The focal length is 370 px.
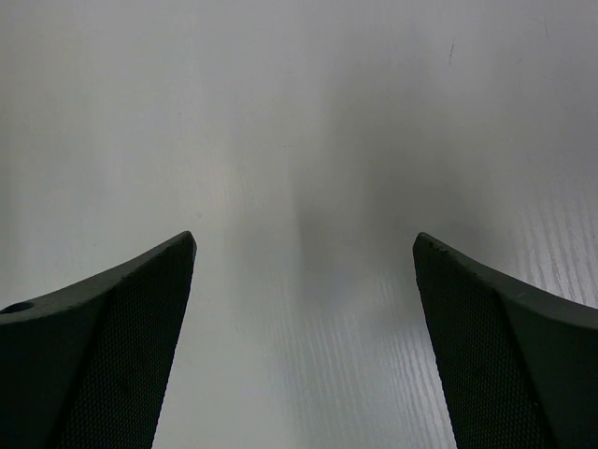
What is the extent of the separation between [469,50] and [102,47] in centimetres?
32.3

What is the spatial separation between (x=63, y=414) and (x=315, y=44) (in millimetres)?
235

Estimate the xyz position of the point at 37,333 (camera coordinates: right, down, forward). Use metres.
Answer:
(-0.049, 0.020, 0.066)

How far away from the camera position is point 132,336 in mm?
100

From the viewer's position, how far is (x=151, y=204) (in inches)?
11.26

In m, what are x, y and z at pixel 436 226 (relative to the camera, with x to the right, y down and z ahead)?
(0.070, 0.000, 0.192)

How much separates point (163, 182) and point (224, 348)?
13.4cm

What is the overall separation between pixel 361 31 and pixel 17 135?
1.253 ft

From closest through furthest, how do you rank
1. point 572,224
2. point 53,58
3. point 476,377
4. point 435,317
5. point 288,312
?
point 476,377
point 435,317
point 572,224
point 288,312
point 53,58

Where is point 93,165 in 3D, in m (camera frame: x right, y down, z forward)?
(-0.187, -0.056, 0.324)

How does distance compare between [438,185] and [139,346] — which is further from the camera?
[438,185]

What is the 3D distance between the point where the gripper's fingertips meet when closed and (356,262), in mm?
67

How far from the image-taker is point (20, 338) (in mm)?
62

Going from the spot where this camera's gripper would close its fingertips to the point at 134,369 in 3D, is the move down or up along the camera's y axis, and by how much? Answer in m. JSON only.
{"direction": "down", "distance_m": 0.023}

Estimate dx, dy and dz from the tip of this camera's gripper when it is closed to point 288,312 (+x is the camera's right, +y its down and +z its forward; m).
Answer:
(-0.008, 0.035, 0.074)

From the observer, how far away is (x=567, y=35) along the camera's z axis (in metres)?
0.18

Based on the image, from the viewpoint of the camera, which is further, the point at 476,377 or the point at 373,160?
the point at 373,160

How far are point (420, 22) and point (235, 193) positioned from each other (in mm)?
154

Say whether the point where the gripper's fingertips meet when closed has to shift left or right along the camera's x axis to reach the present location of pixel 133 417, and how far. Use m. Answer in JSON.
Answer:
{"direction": "left", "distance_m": 0.046}

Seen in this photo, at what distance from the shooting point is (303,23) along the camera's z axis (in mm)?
245

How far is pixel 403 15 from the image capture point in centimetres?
21.4

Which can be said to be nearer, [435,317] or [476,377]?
[476,377]

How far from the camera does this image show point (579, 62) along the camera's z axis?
173 millimetres

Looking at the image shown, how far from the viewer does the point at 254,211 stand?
0.797 feet

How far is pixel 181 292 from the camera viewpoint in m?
0.14

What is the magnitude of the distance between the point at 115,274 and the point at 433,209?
0.506 ft

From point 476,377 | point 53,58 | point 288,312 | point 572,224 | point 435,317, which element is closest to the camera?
point 476,377
